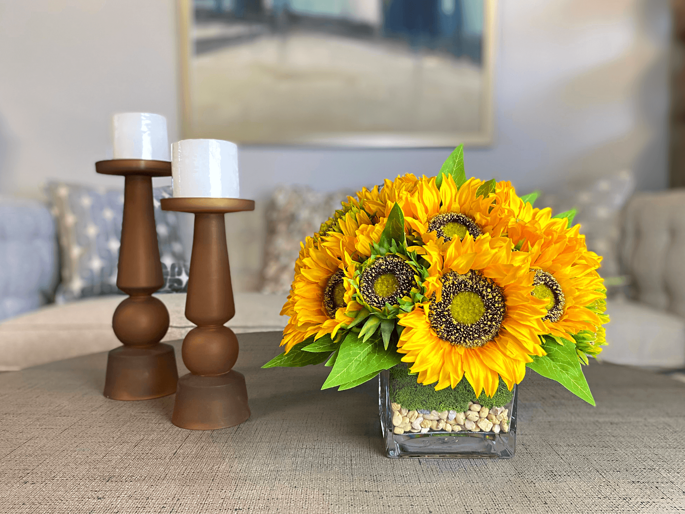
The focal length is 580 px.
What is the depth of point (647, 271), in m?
1.886
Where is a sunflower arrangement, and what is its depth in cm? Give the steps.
Pixel: (447, 288)
Endpoints: (291, 288), (603, 291)
Size in pixels = √((603 - 291)² + (291 - 288)²) = 312 px
Physical size ≈ 30.1 cm
Distance from the camera = focal length · physical size / size in pixels = 580 · 30.1 / 312 = 56.0 cm
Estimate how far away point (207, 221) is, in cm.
67.1
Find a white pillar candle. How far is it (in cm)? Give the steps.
Pixel: (205, 168)
Endpoints: (171, 162), (237, 175)
Size in pixels = √((237 - 171)² + (175 - 162)²) = 67 px
Physical size ≈ 7.7 cm
Distance from the camera = focal length · physical size / size in pixels = 580 · 7.7 / 67 = 66.7 cm
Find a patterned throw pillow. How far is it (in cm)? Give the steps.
Pixel: (103, 240)
Endpoints: (58, 226), (187, 264)
Size in pixels = √((187 - 58)² + (264 - 226)²) = 134 px
Physical size ≈ 45.0 cm
Distance from the camera = focal length · physical size / size in pixels = 580 · 45.0 / 134 = 194.8 cm
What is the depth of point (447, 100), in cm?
246.6
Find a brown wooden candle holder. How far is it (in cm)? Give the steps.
Pixel: (138, 282)
Endpoints: (136, 159), (142, 397)
Size in pixels = √((142 - 136)² + (397 - 159)²) = 238 px
Physical size ≈ 31.7 cm
Distance from the camera = focal length · physical size / size in pixels = 580 · 31.7 / 238 = 77.3 cm
